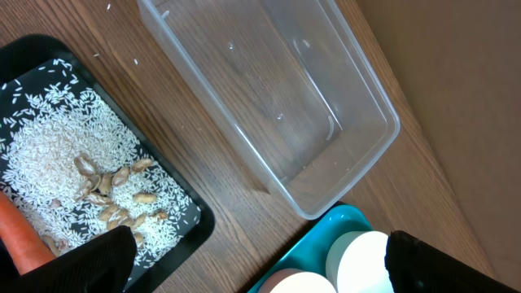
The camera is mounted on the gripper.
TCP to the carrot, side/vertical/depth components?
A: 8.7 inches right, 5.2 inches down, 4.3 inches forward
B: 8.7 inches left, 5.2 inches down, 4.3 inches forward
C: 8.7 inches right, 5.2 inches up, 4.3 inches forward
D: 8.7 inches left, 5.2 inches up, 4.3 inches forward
B
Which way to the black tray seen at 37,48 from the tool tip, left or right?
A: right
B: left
B
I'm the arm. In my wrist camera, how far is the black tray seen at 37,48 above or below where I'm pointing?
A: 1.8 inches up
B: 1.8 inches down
A
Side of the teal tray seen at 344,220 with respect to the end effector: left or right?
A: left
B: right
B
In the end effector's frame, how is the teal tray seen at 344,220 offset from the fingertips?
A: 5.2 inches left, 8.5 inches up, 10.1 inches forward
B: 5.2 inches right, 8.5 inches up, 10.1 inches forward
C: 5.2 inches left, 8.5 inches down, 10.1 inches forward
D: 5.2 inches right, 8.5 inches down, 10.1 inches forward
D
